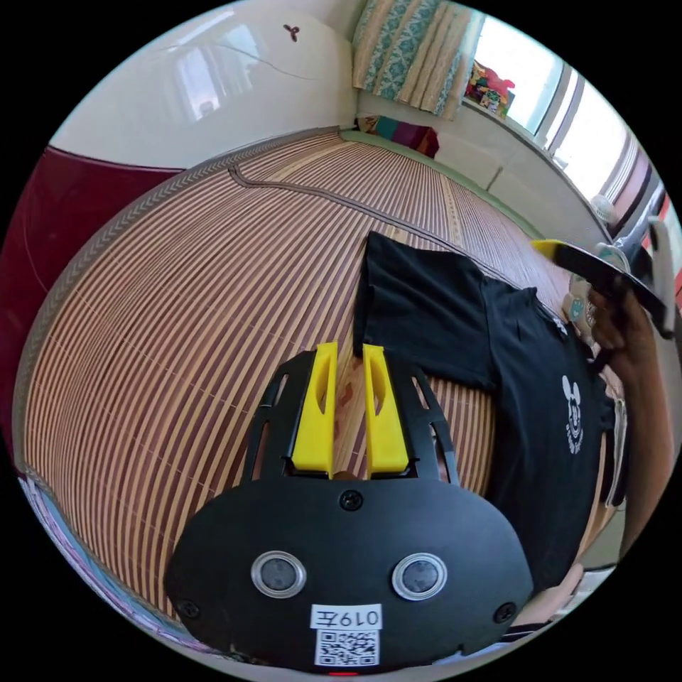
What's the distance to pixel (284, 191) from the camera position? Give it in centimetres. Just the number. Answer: 37.6
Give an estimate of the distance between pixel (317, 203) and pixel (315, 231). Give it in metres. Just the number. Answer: 0.110
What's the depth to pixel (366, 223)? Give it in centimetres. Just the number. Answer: 38.0
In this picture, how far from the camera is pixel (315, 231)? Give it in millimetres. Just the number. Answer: 328
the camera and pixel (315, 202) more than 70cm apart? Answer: No
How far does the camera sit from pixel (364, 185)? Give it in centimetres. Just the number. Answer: 46.3
